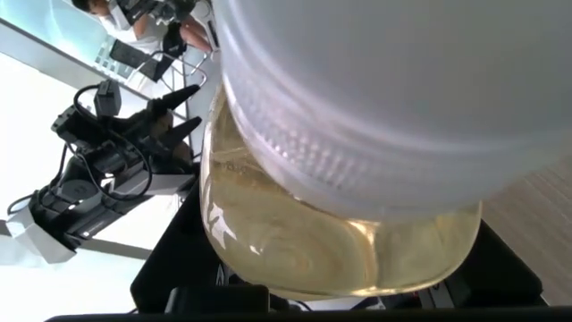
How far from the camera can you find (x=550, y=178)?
0.323m

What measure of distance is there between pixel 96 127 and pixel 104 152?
45 mm

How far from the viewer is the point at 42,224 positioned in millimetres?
536

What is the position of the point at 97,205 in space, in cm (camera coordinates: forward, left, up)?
(55.0, 35.6, -8.8)

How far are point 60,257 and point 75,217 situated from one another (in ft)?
0.264

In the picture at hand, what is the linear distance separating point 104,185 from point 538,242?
2.105 ft

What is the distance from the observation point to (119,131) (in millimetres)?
523

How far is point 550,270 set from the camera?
0.288m

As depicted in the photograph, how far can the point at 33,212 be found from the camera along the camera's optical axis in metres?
0.536

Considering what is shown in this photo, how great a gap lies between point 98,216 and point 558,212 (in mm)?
691

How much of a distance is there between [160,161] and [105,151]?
9.1 cm

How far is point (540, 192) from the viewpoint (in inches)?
12.73

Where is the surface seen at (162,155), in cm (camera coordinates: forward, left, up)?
(53.9, 22.8, 0.7)

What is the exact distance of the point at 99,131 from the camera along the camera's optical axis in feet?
1.664

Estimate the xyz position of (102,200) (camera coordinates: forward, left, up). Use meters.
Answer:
(0.542, 0.342, -0.078)

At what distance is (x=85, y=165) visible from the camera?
50.8cm

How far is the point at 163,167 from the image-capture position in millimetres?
551
